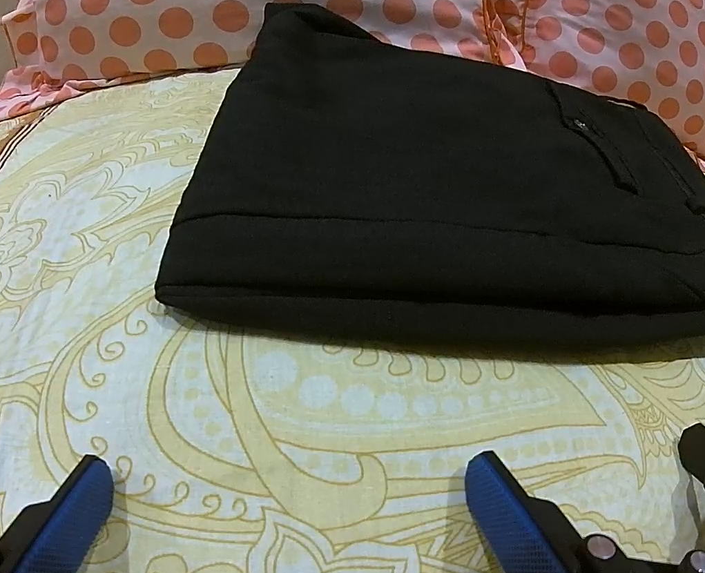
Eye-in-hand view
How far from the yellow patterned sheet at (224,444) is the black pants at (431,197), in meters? The yellow patterned sheet at (224,444) lies at a distance from the black pants at (431,197) of about 0.129 m.
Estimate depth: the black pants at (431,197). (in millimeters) Seen from the camera, the black pants at (431,197) lies at a depth of 179 mm.
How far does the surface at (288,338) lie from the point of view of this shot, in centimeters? The estimated depth of the surface at (288,338) from the camera is 14.1 cm.
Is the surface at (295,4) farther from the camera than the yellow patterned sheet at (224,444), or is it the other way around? Between the surface at (295,4) and the yellow patterned sheet at (224,444), the object deeper in the scene is the surface at (295,4).
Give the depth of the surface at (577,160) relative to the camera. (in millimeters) In this image, the depth of the surface at (577,160) is roughly 215 mm.
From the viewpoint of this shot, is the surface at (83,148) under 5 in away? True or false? false
